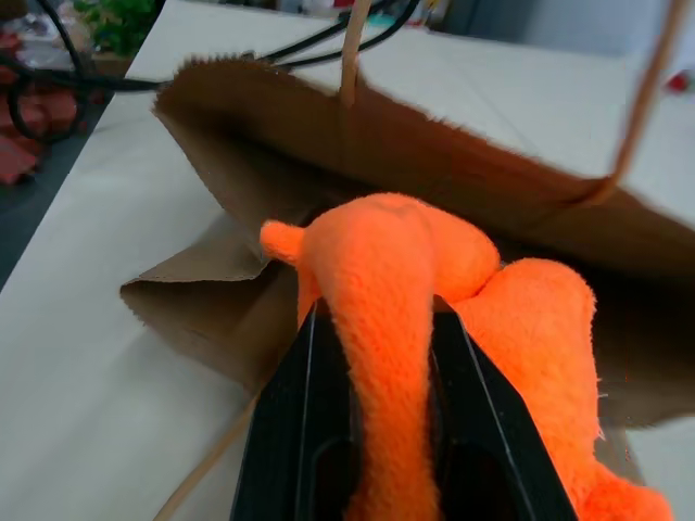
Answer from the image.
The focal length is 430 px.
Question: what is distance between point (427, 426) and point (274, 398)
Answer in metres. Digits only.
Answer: 0.023

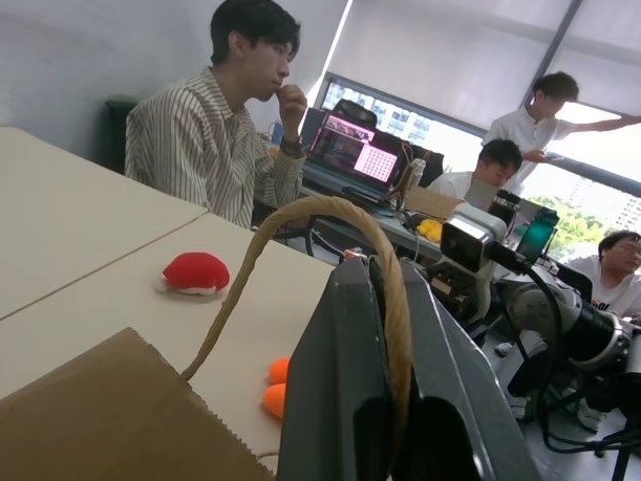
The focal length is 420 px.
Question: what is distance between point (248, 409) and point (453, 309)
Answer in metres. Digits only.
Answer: 0.198

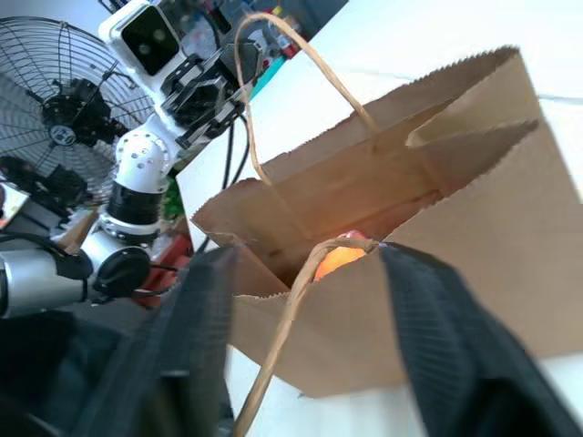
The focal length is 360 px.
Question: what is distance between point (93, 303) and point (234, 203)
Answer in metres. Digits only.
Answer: 0.221

